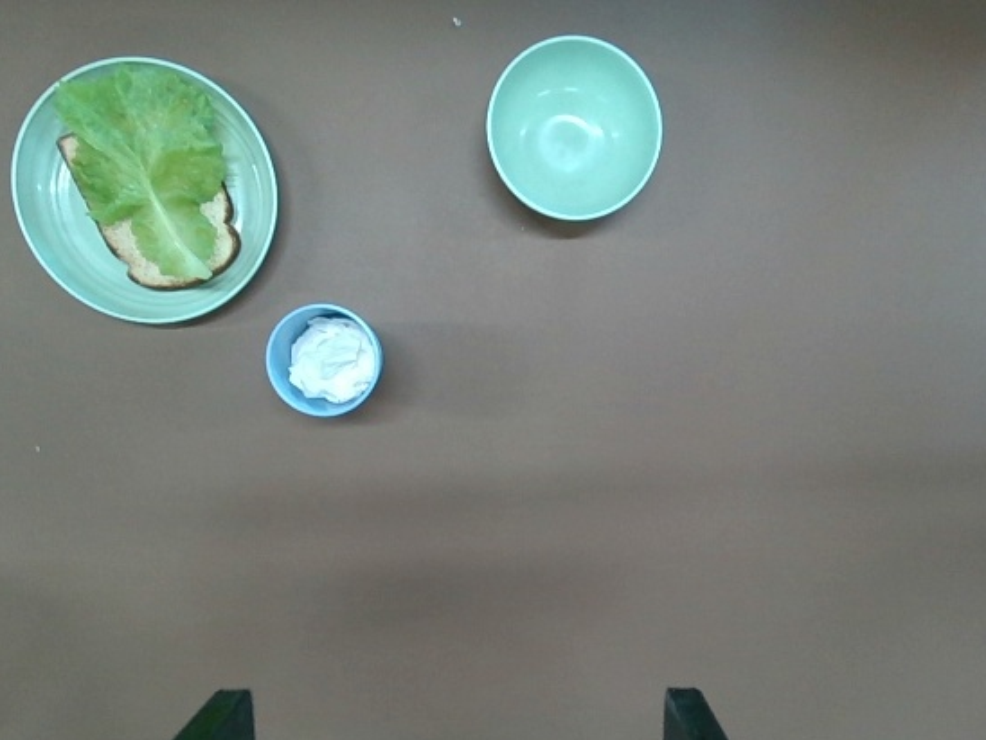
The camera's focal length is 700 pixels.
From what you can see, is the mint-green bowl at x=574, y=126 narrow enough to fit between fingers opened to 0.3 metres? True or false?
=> True.
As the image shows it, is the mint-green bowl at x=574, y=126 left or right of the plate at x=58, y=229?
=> Right.
